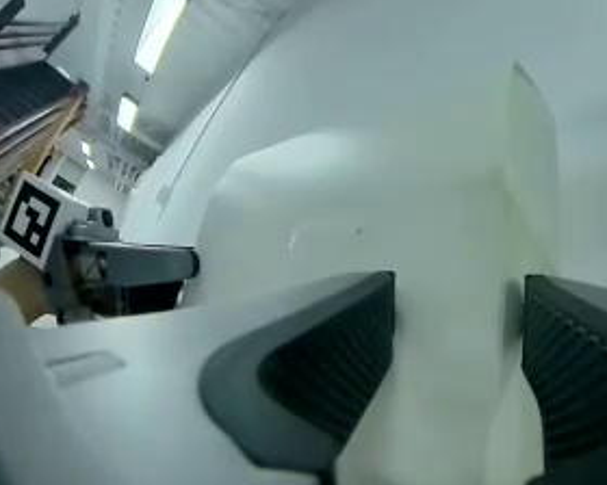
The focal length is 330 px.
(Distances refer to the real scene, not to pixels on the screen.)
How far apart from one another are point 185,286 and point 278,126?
0.440 m

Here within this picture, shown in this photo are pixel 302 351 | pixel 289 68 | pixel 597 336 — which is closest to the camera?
pixel 597 336

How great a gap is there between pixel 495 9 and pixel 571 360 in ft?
1.135

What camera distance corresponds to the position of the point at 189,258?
0.287m

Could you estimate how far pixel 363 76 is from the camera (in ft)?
1.443

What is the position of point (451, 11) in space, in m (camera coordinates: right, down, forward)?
(0.166, -0.284, 0.311)

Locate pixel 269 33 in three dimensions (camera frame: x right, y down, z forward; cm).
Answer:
(-28.0, -113.9, 172.2)

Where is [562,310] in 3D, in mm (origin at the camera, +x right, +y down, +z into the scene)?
(60, 23, 68)

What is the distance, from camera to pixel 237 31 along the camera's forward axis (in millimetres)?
2180

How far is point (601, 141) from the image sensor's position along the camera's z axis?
0.410ft

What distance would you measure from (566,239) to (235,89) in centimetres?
166.5

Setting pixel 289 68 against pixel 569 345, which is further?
pixel 289 68

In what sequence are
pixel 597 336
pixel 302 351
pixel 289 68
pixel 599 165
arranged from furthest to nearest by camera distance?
pixel 289 68 > pixel 599 165 > pixel 302 351 > pixel 597 336

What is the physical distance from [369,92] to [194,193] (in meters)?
0.830

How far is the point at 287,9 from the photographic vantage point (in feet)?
5.862

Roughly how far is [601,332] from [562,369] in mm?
22

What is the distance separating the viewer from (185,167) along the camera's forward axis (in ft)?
5.275

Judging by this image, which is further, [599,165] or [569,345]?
[599,165]

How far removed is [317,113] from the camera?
0.518 meters

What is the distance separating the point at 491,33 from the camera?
0.234 m

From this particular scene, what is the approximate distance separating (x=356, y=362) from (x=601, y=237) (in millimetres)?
131

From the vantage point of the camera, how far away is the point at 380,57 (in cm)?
42.1
